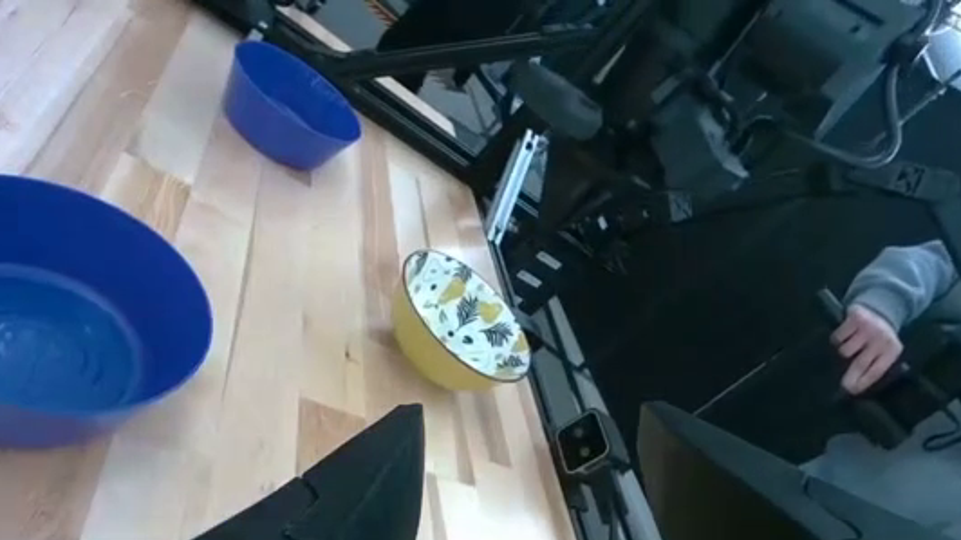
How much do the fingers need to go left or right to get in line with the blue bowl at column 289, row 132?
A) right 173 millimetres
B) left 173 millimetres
B
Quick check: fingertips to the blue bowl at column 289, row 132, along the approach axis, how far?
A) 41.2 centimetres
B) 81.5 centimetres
A
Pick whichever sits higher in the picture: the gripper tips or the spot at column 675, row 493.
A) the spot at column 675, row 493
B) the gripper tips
B
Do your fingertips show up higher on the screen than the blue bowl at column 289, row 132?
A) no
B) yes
A
